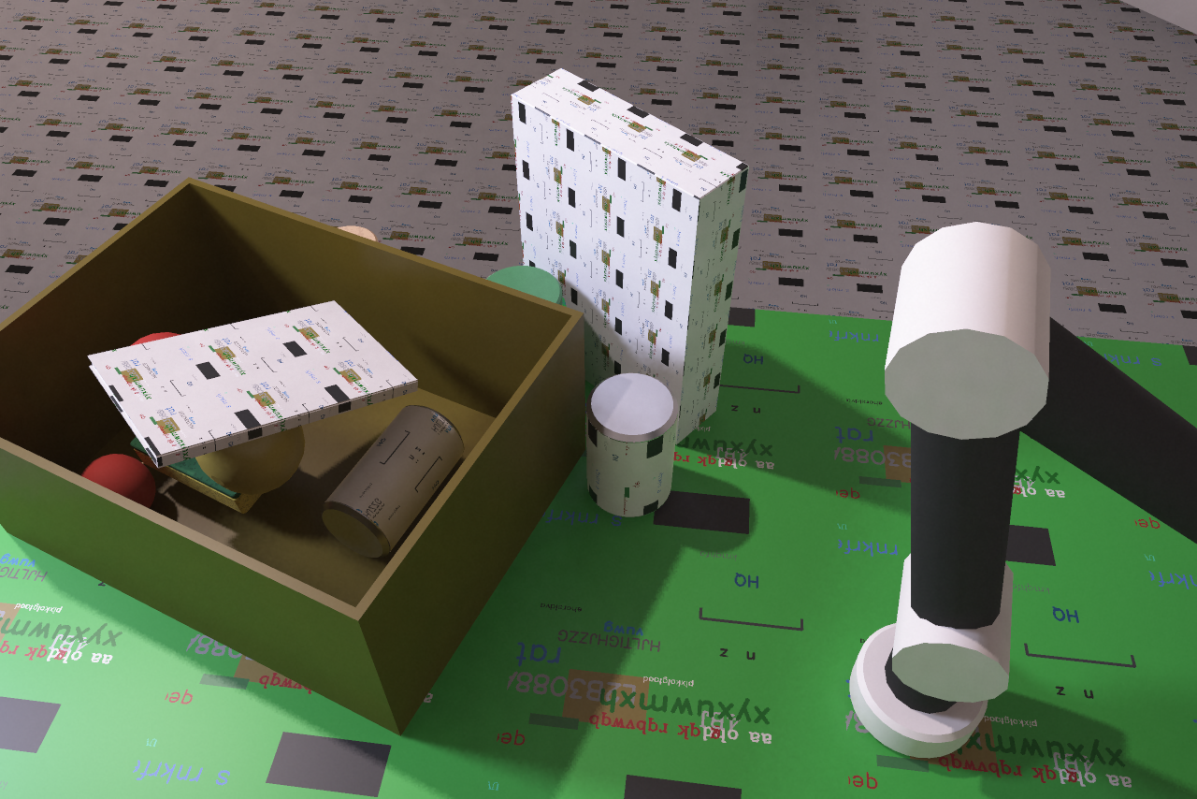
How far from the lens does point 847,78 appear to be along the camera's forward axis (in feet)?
9.848

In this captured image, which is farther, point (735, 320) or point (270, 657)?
point (735, 320)

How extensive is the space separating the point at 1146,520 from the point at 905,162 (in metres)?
2.047

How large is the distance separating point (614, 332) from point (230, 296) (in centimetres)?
40.1

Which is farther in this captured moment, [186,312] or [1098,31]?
[1098,31]

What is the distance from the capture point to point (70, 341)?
2.704ft

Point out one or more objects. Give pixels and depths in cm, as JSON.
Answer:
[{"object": "box", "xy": [631, 234], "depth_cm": 77.5}, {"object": "book", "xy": [247, 380], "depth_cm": 74.4}]

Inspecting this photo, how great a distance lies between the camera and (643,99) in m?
2.923

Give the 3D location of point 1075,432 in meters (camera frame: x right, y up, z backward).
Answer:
(0.240, -0.017, -0.497)

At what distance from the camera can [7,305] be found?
2.334 metres

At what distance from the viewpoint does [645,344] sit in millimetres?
847

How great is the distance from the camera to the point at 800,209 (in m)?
2.576

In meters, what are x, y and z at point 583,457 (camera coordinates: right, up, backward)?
(-0.014, -0.052, -0.894)

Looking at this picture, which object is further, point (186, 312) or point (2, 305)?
point (2, 305)

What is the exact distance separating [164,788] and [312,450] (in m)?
0.306

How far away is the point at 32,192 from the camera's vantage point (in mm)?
2625

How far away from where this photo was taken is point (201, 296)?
3.110 ft

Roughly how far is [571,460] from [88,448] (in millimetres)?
432
